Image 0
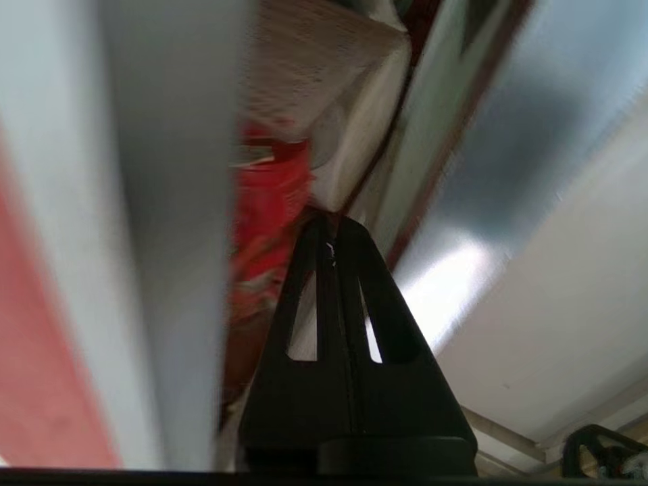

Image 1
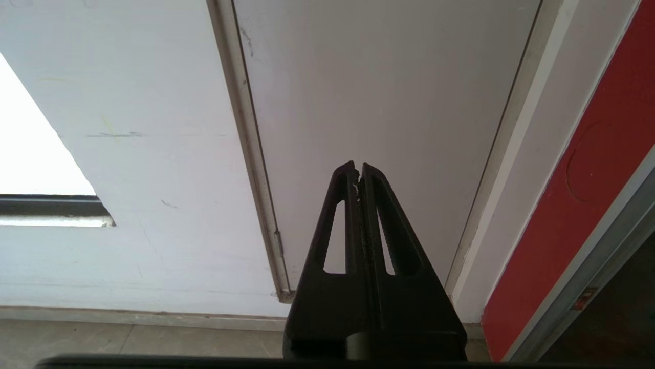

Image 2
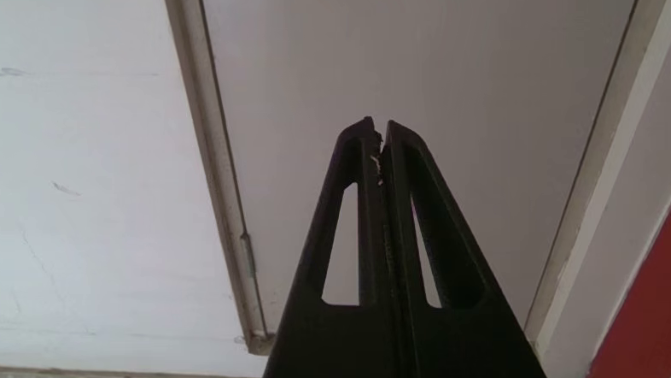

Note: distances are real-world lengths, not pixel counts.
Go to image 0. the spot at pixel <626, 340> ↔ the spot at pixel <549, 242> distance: 0.30 m
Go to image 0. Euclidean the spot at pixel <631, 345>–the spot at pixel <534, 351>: 0.18 m
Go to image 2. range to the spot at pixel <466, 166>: 0.79 m
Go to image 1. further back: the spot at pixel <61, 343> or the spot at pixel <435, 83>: The spot at pixel <61, 343>
